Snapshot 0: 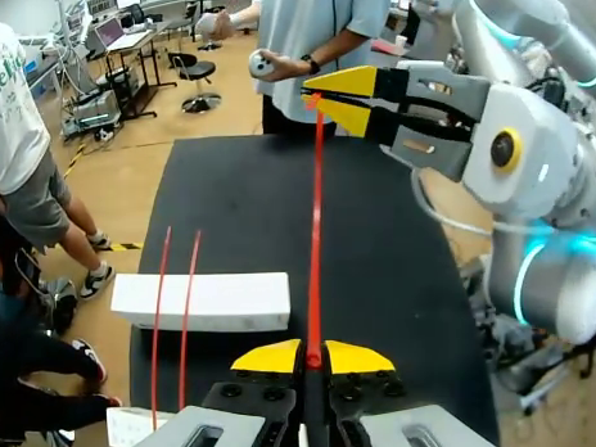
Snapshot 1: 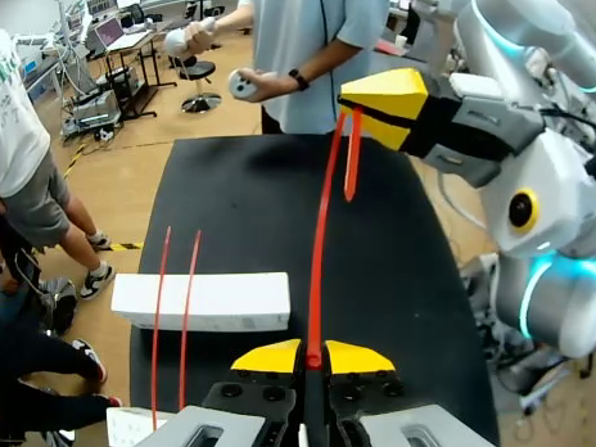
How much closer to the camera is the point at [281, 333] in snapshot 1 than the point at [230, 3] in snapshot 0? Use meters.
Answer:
2.59
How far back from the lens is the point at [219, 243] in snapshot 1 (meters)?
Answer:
0.54
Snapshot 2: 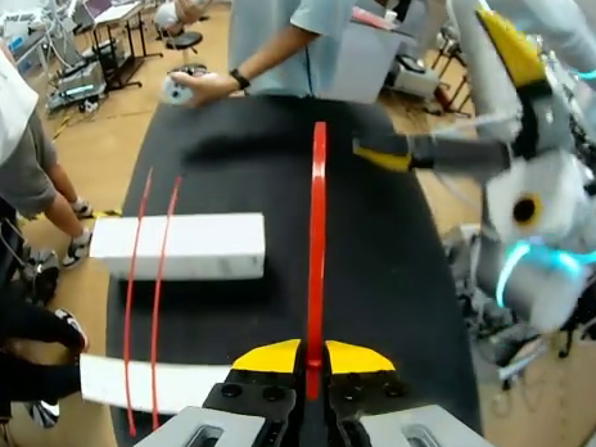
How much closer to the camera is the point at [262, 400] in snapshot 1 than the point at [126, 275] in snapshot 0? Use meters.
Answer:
0.30
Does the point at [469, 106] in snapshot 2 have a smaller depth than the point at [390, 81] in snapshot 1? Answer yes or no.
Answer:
no
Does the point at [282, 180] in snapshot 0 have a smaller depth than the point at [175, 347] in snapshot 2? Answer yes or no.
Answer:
no
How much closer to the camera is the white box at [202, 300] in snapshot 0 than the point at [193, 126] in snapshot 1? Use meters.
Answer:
1.65
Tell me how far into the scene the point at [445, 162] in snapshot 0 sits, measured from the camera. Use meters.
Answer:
0.17
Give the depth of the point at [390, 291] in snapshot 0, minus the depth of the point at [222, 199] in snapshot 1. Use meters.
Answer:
-0.10
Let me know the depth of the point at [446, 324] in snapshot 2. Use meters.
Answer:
0.46
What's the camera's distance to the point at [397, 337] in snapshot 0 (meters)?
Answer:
0.45
